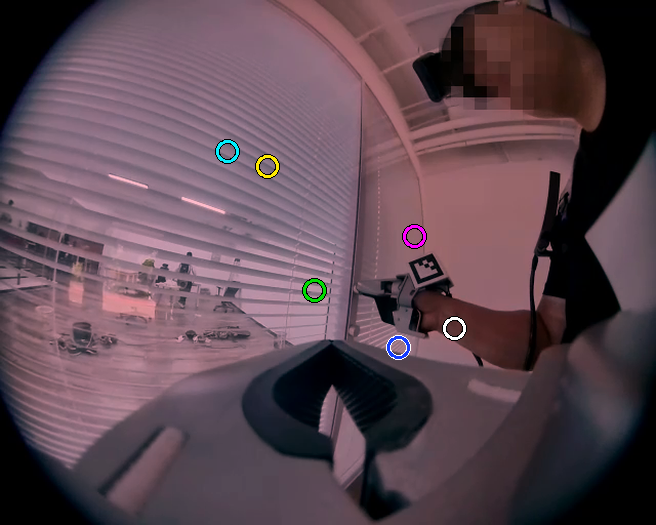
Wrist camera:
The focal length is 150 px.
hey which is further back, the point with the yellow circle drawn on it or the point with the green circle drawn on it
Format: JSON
{"result": "point with the green circle drawn on it"}
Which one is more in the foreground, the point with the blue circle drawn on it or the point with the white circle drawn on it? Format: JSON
{"result": "point with the white circle drawn on it"}
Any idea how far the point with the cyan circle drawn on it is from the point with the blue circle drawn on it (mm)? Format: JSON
{"result_mm": 983}
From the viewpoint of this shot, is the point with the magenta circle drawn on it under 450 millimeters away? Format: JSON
{"result": false}
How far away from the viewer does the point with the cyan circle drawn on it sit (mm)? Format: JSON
{"result_mm": 194}
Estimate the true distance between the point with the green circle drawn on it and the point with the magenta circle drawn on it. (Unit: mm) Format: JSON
{"result_mm": 956}
